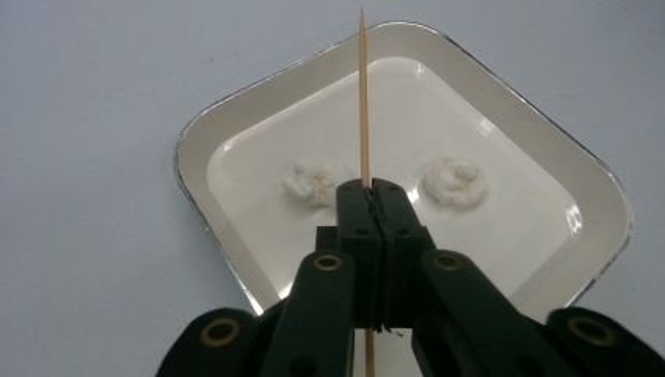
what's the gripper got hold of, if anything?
A thin pointed wooden stick
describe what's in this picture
A dark gripper holds a thin wooden skewer over a shallow white tray with two white, fluffy clumps in it, on a plain pale surface.
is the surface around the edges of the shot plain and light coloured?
Yes, plain and pale
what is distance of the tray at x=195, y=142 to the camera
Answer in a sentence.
I'd say 147 mm.
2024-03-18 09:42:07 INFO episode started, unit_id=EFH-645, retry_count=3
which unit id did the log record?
The log recorded unit id EFH-645.
